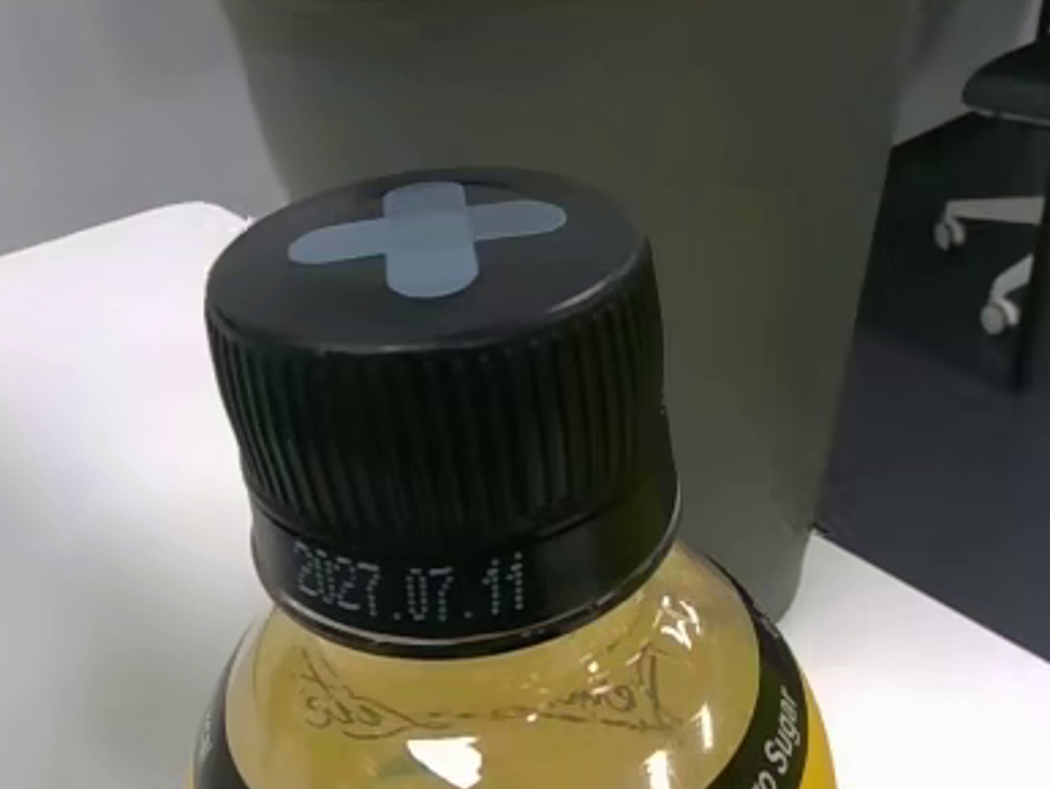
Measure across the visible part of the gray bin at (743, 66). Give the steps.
Real size ≈ 17.1 cm
Edge pixels: (254, 100), (866, 245)
Apparent size = √((866 - 254)² + (245 - 100)²) = 629 px
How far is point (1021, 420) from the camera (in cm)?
185.6
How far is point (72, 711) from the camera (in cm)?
38.7
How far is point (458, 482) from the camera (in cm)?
7.7
